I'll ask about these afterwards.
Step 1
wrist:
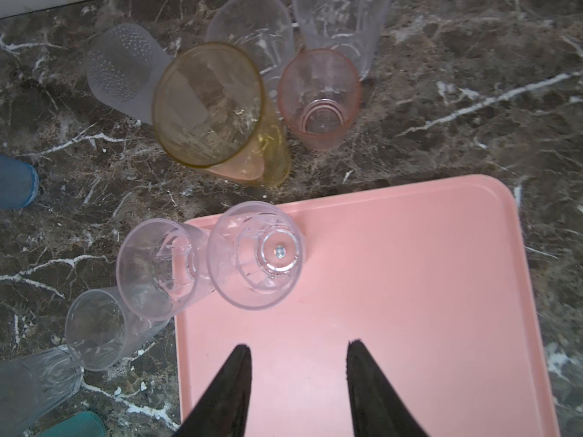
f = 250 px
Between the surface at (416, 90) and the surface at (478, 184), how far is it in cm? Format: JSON {"value_cm": 11.8}
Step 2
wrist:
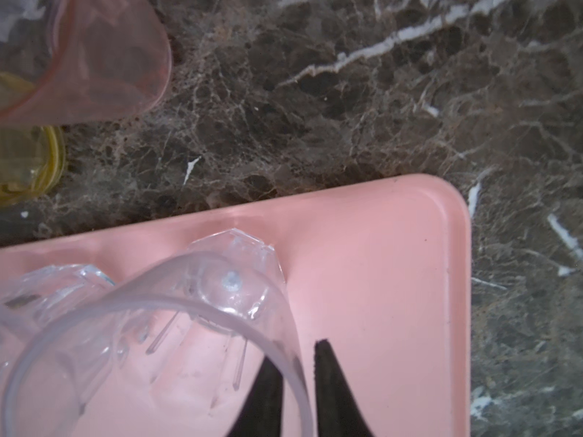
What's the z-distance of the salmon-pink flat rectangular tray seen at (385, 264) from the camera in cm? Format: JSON {"value_cm": 15.5}
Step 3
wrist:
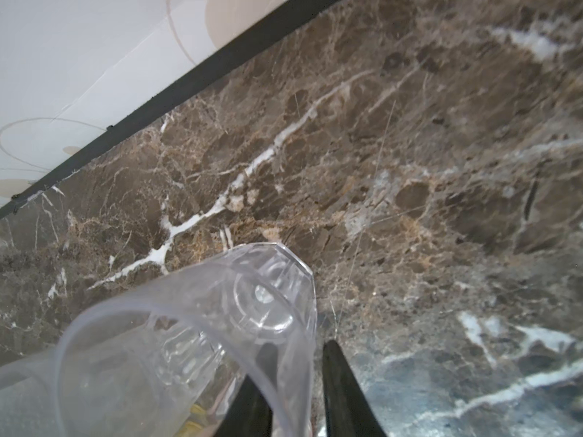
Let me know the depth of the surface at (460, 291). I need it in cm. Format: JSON {"value_cm": 12.1}
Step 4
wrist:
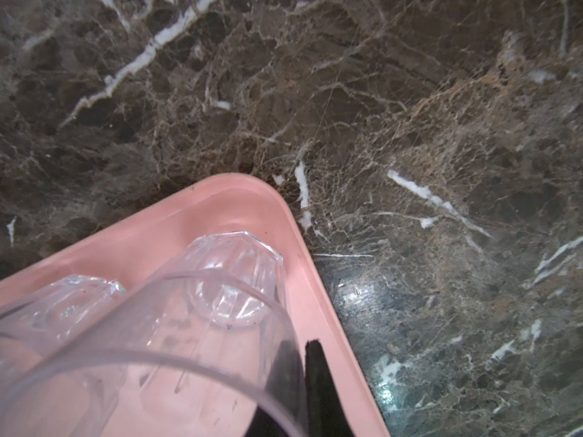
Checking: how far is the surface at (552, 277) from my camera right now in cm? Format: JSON {"value_cm": 17.1}
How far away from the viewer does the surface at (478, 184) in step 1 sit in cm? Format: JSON {"value_cm": 24.5}
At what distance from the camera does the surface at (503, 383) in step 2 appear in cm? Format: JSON {"value_cm": 18.2}
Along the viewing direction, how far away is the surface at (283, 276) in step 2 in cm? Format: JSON {"value_cm": 15.6}
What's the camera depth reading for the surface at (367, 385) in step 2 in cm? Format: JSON {"value_cm": 17.6}
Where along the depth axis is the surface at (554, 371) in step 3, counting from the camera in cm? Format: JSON {"value_cm": 10.9}
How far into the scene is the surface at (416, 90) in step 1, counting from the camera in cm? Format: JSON {"value_cm": 27.2}
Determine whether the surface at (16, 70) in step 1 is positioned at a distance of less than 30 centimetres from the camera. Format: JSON {"value": false}
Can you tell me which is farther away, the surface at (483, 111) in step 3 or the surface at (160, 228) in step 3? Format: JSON {"value": "surface at (160, 228) in step 3"}
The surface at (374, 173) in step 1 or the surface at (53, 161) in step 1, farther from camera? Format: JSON {"value": "surface at (53, 161) in step 1"}
